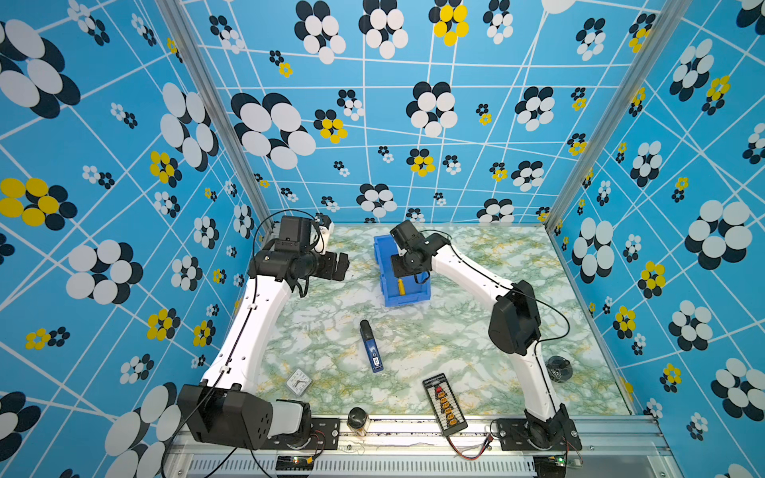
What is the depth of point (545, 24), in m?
0.74
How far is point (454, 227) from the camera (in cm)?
122.2
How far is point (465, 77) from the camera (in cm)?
83.8
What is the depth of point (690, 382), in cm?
67.8
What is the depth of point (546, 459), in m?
0.72
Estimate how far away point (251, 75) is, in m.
0.82
